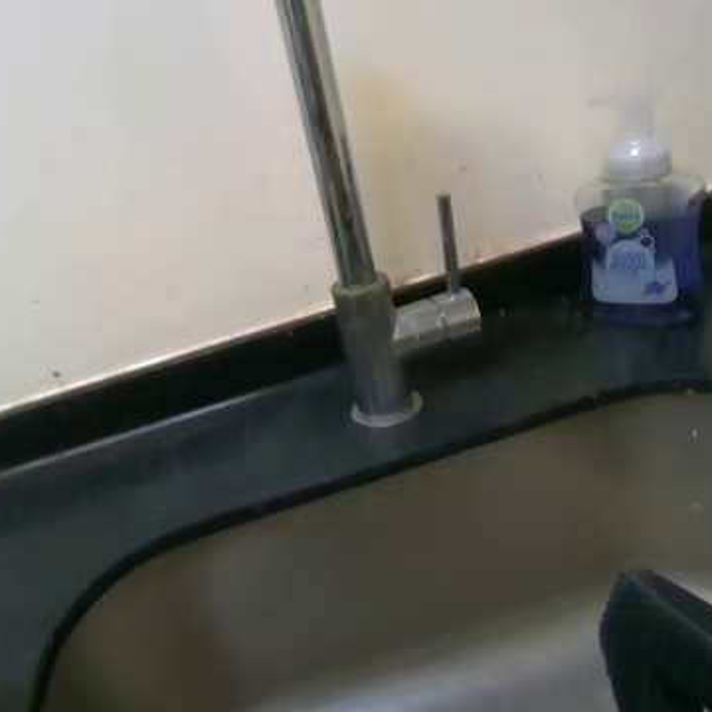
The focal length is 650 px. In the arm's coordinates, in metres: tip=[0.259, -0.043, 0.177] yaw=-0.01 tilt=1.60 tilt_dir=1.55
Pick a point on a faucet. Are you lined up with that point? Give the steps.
Faucet: at (386, 333)
Where the gripper would land if it went straight down: below the image
Gap right in the image ≈ 0.025 m
Gap up in the image ≈ 0.288 m
Image right, in the arm's axes = (cos(yaw), sin(yaw)) = (cos(-0.01), sin(-0.01)) = (1.000, -0.010)
Image up, in the arm's axes = (-sin(yaw), cos(yaw)) = (0.010, 1.000)
Move = gap right * image right + gap up * image up = 0.025 * (1.000, -0.010) + 0.288 * (0.010, 1.000) = (0.028, 0.288) m
Target = tip + move = (0.259, -0.043) + (0.028, 0.288) = (0.287, 0.245) m
Distance to move = sqrt(0.028^2 + 0.288^2) = 0.289 m
Lined up (within 0.02 m)? 0.289 >= 0.02, so no
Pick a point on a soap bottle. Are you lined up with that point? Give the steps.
Soap bottle: at (637, 204)
Where the gripper would land if it went straight down: below the image
Gap right in the image ≈ 0.210 m
Gap up in the image ≈ 0.367 m
Image right, in the arm's axes = (cos(yaw), sin(yaw)) = (cos(-0.01), sin(-0.01)) = (1.000, -0.010)
Image up, in the arm's axes = (-sin(yaw), cos(yaw)) = (0.010, 1.000)
Move = gap right * image right + gap up * image up = 0.210 * (1.000, -0.010) + 0.367 * (0.010, 1.000) = (0.214, 0.365) m
Target = tip + move = (0.259, -0.043) + (0.214, 0.365) = (0.473, 0.322) m
Distance to move = sqrt(0.214^2 + 0.365^2) = 0.423 m
Lined up (within 0.02 m)? 0.423 >= 0.02, so no
